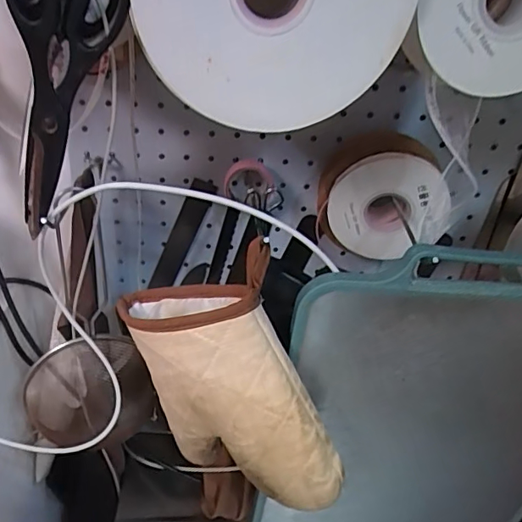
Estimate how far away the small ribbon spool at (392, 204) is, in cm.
46.4
